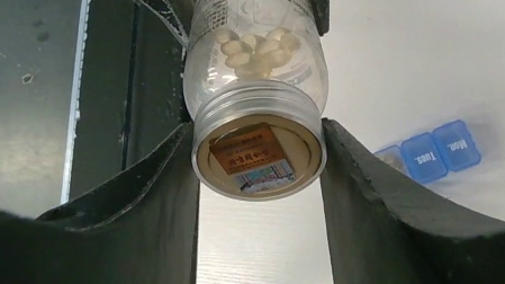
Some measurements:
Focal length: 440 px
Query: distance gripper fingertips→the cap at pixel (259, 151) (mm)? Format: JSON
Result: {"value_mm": 20}
